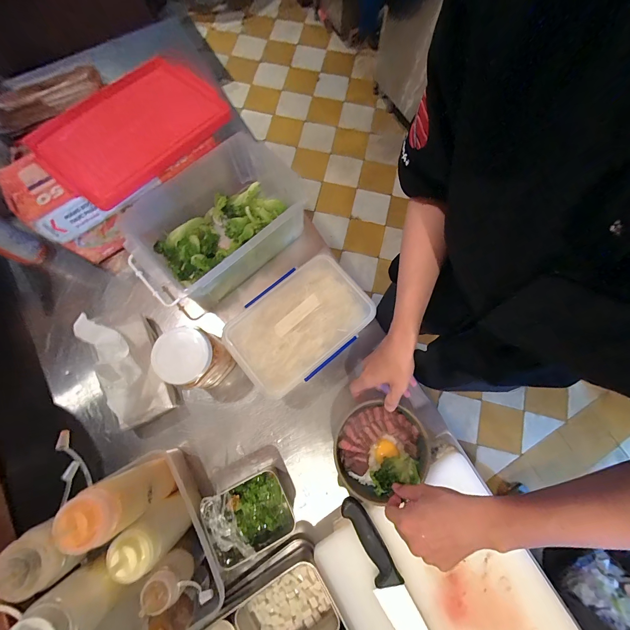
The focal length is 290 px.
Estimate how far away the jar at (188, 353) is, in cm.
49.3
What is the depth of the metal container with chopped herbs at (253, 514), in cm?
48.6
